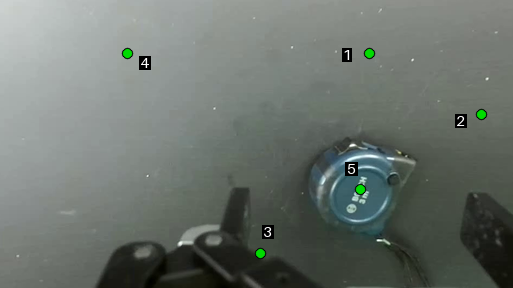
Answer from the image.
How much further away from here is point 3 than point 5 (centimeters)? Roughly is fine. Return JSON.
{"value_cm": 5}
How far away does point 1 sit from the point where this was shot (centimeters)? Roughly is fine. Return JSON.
{"value_cm": 26}
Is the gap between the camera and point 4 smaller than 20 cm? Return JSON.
{"value": false}
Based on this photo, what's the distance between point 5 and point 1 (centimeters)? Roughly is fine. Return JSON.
{"value_cm": 9}
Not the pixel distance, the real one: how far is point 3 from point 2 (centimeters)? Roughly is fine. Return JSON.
{"value_cm": 19}
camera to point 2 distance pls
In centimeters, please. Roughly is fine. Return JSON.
{"value_cm": 28}
